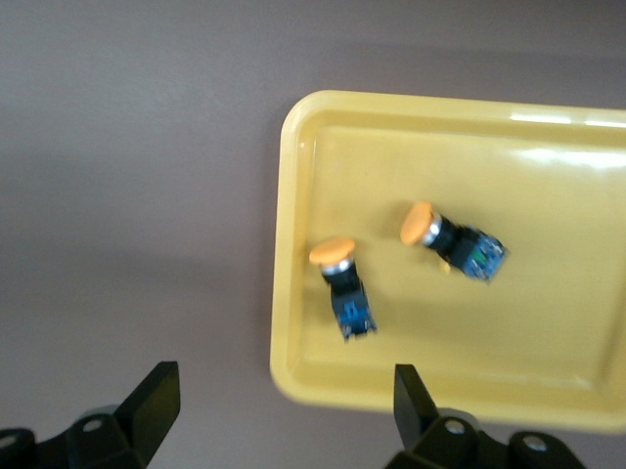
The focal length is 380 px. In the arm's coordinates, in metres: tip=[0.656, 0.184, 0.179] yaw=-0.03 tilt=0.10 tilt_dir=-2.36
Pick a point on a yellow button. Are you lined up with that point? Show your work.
Yellow button: pixel (335, 249)
Where the gripper would land: (314, 265)
Error right in the picture ≈ 0.019 m
Error up in the picture ≈ 0.020 m
Picture right, in the arm's axes = (cos(yaw), sin(yaw)) = (cos(-0.03), sin(-0.03)) = (1.000, -0.030)
Picture up, in the arm's axes = (-sin(yaw), cos(yaw)) = (0.030, 1.000)
Move = error right × picture right + error up × picture up = 0.019 × (1.000, -0.030) + 0.020 × (0.030, 1.000) = (0.020, 0.019) m
Goal = tip + move = (0.656, 0.184) + (0.020, 0.019) = (0.676, 0.203) m
Distance to move = √(0.020² + 0.019²) = 0.028 m
Lined up (within 0.02 m)? 0.028 ≥ 0.02, so no
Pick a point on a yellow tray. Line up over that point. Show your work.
Yellow tray: pixel (524, 347)
Where the gripper would land: (314, 265)
Error right in the picture ≈ 0.192 m
Error up in the picture ≈ -0.078 m
Picture right, in the arm's axes = (cos(yaw), sin(yaw)) = (cos(-0.03), sin(-0.03)) = (1.000, -0.030)
Picture up, in the arm's axes = (-sin(yaw), cos(yaw)) = (0.030, 1.000)
Move = error right × picture right + error up × picture up = 0.192 × (1.000, -0.030) + (-0.078) × (0.030, 1.000) = (0.190, -0.084) m
Goal = tip + move = (0.656, 0.184) + (0.190, -0.084) = (0.846, 0.100) m
Distance to move = √(0.190² + (-0.084)²) = 0.208 m
Already lined up (within 0.02 m)? 0.208 ≥ 0.02, so no
